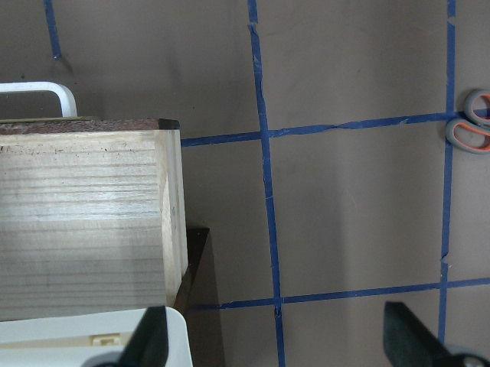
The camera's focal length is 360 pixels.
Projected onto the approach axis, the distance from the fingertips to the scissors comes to 12.1 inches.
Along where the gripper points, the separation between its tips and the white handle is 6.1 inches.
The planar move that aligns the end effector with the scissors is 11.2 inches right and 3.9 inches up.
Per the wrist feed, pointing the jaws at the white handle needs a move up.
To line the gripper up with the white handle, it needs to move 6.5 inches left.
